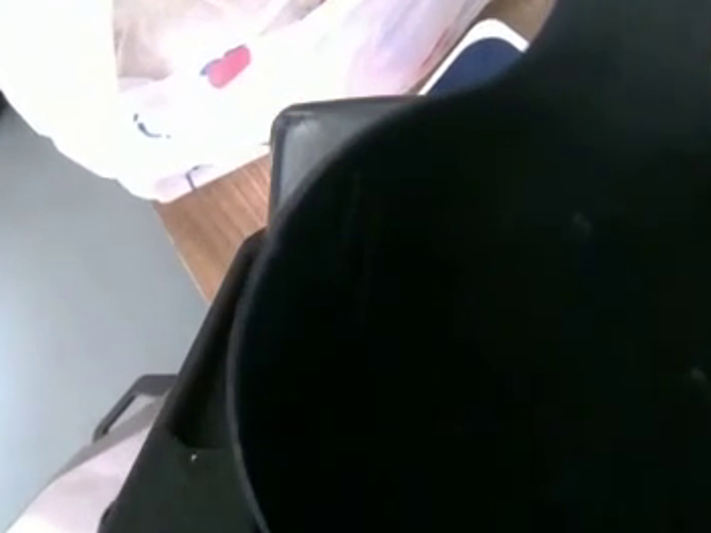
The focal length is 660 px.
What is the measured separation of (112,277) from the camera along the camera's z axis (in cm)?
134.4

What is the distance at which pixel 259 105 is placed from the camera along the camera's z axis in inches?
9.88

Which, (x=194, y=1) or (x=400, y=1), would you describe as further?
(x=194, y=1)

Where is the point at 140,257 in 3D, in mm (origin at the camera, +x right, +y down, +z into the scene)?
(-432, -19, 1311)

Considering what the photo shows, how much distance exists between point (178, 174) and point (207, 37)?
0.090 metres

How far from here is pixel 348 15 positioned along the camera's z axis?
0.226m

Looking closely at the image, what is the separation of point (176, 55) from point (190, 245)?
0.112m

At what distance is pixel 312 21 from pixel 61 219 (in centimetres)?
139.0

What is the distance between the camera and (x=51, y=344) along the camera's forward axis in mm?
1411

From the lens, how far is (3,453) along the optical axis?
1432 millimetres

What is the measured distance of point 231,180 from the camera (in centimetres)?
33.0

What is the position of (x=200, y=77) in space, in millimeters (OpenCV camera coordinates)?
(-82, -100, 347)

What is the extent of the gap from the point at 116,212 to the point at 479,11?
123.8 cm

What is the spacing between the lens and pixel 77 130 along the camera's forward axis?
0.286 metres

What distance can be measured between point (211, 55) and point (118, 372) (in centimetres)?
107.2

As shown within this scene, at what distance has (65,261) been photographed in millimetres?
1428

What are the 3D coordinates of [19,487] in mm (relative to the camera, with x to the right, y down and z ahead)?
(-730, 480, 1387)

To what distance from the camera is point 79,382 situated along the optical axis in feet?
4.402

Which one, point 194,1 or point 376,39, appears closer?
point 376,39

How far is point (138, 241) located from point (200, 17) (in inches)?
40.49
